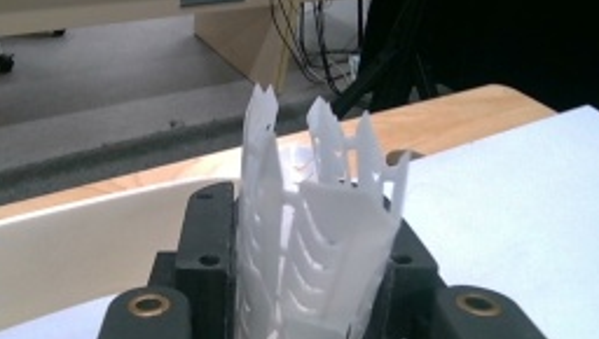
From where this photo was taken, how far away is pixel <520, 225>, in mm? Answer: 409
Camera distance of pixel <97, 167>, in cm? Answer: 129.6
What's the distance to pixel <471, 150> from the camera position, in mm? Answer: 486
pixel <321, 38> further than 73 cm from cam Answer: Yes.
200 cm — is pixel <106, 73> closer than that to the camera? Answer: Yes.
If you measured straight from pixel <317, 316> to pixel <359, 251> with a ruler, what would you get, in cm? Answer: 1.2
